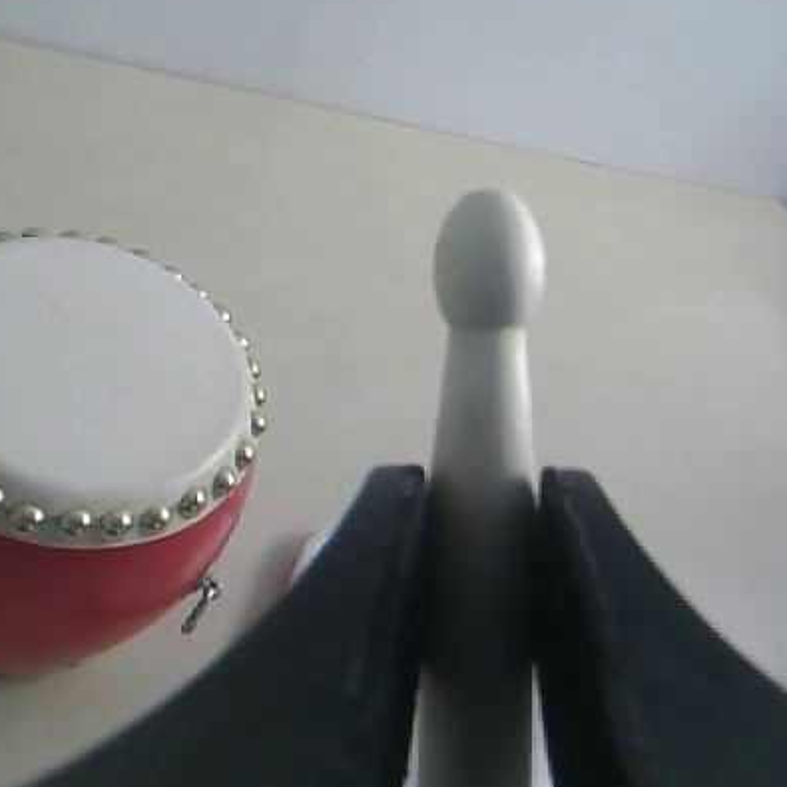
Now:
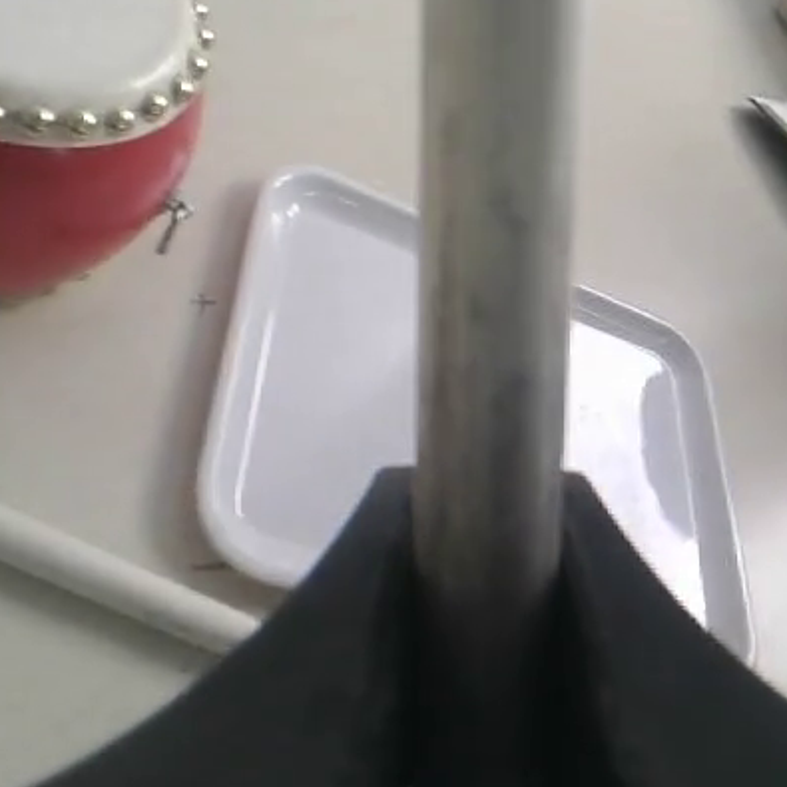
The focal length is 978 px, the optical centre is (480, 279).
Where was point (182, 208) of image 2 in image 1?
[213, 587]
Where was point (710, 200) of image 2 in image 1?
out of view
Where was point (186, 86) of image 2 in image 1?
[229, 478]
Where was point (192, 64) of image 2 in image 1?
[240, 454]
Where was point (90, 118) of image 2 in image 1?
[127, 519]
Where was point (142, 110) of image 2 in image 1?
[180, 507]
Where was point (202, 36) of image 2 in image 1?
[255, 424]
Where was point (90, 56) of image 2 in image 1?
[139, 455]
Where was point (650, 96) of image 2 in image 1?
[725, 436]
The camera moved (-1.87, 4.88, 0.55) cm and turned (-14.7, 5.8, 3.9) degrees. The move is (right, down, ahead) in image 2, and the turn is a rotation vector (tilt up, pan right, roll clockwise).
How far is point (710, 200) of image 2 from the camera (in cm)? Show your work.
Match in image 1: out of view, so can't triangulate
Depth: about 64.1 cm
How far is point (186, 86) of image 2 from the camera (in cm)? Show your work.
Match in image 1: (229, 478)
Lens distortion: small
Without the rotation = (229, 478) rotated by (14.7, -5.8, -3.9) degrees = (132, 247)
Shift in y = 247 - 86 = 161 px
Pixels from centre = 247 - 279 = -32 px
Depth = (focal length * move down - pixels from centre * move ahead) / shift = (978 * 4.88 - (-32) * 0.55) / 161 = (4772.64 - (-17.6)) / 161 = 4790.24 / 161 = 29.8 cm
